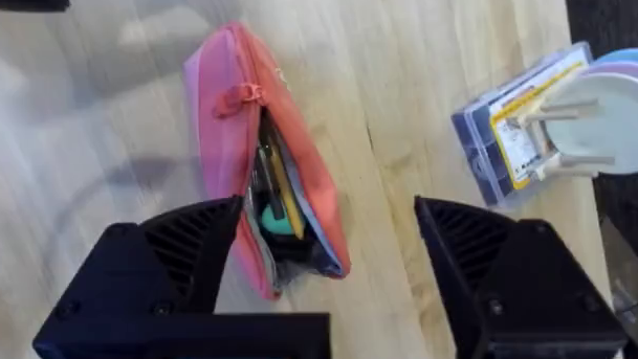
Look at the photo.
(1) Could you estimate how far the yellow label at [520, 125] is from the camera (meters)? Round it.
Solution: around 0.41 m
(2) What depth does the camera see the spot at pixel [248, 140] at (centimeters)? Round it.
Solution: around 28 cm
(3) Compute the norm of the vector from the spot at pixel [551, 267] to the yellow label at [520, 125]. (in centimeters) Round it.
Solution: around 33 cm
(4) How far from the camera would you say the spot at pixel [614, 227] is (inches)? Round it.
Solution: around 68 in
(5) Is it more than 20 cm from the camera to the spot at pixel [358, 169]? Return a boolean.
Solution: true
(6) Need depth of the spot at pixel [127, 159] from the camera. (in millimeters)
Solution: around 335 mm
